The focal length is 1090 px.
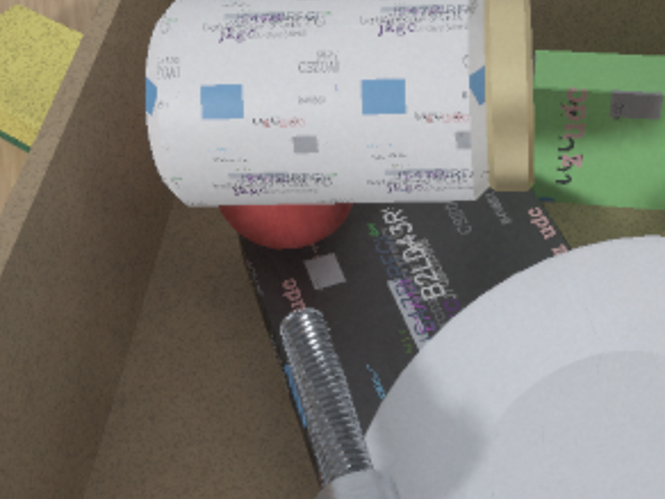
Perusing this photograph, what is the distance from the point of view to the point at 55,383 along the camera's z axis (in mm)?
391

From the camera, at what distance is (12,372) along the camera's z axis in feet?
1.164

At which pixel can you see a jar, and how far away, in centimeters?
[342, 96], 34.5 centimeters

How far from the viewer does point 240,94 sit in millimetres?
350

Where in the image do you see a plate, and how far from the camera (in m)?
[590, 456], 0.322 m

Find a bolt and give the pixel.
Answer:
(340, 445)

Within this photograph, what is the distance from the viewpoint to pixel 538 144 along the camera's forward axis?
481 millimetres

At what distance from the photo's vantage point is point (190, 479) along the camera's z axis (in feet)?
1.391
